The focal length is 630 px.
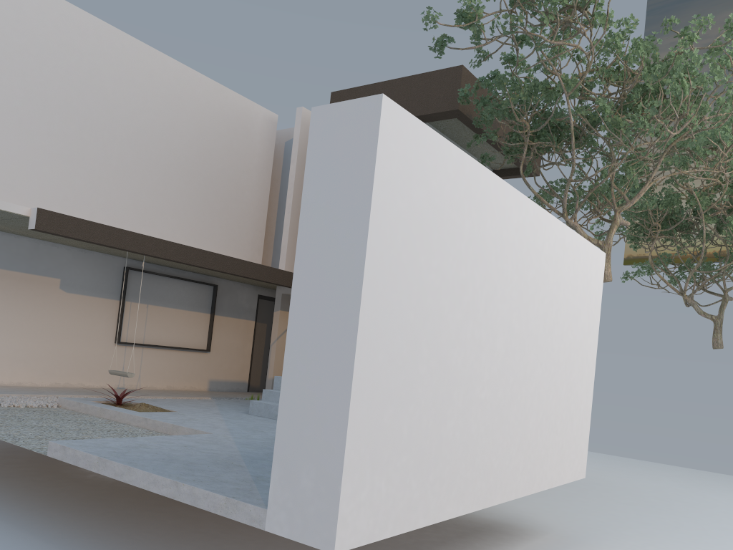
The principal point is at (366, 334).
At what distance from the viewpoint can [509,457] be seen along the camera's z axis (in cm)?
490

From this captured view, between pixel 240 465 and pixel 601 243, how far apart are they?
6110mm

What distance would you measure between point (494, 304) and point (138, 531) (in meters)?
3.46

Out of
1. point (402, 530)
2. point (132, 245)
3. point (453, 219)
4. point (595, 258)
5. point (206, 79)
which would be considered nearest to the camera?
point (402, 530)

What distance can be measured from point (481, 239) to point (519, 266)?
684 mm

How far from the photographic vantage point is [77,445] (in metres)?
4.78

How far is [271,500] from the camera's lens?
11.3ft

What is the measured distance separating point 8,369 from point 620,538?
843 cm

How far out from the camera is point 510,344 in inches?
188

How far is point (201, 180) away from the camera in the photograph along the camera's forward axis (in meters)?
11.7

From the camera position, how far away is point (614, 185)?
28.6 ft

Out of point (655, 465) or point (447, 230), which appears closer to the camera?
point (447, 230)

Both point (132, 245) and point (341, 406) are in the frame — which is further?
point (132, 245)

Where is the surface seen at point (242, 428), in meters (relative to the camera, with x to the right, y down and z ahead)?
(-1.32, 1.00, 6.73)

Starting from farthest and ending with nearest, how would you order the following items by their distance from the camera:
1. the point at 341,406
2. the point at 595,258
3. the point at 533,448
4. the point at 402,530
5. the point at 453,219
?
the point at 595,258 → the point at 533,448 → the point at 453,219 → the point at 402,530 → the point at 341,406

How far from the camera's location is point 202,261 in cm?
942

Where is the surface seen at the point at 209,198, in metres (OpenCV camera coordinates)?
(-2.96, -2.56, 11.90)

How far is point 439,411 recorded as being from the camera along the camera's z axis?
395 cm

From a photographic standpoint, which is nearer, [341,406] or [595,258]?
[341,406]

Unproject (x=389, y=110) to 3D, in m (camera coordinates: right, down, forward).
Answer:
(0.12, -1.18, 3.32)

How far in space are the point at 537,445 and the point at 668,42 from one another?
19.7 m

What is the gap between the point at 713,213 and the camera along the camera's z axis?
562 inches

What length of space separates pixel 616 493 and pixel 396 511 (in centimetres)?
717
